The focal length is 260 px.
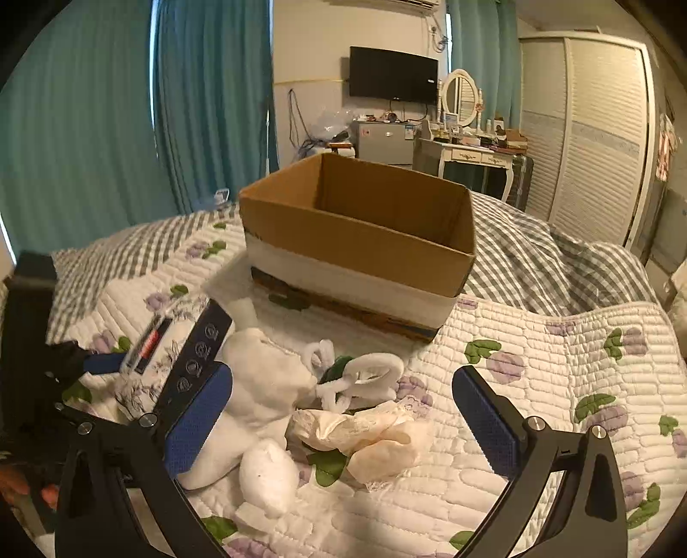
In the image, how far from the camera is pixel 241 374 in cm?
14.8

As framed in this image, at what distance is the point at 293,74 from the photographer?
57.23 inches

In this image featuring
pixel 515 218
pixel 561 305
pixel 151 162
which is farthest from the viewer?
pixel 151 162

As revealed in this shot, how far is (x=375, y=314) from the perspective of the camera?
257 millimetres

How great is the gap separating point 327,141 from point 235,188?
2.804ft

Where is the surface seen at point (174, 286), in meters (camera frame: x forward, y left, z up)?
(0.297, 0.219, 0.003)

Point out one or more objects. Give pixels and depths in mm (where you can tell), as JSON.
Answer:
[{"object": "grey checked bedspread", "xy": [537, 258], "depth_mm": 339}, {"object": "open cardboard box", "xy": [357, 241], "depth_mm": 210}, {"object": "flowered quilt", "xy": [558, 386], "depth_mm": 192}, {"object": "white wardrobe", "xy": [601, 129]}, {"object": "dressing table", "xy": [468, 159], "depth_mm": 1643}]

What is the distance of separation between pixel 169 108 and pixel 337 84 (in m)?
1.297

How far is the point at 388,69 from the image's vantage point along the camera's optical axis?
146.8cm

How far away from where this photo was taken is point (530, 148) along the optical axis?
1797 millimetres

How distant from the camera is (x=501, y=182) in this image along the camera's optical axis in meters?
1.871

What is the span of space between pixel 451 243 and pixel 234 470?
34.3 centimetres

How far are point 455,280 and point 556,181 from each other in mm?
2452

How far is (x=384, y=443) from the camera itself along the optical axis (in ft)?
0.462

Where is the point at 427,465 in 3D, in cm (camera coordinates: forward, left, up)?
(15.4, -6.1, -12.8)

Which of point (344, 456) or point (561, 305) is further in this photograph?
point (561, 305)

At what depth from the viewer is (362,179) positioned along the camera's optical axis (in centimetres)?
35.6

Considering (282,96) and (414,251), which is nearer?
(414,251)
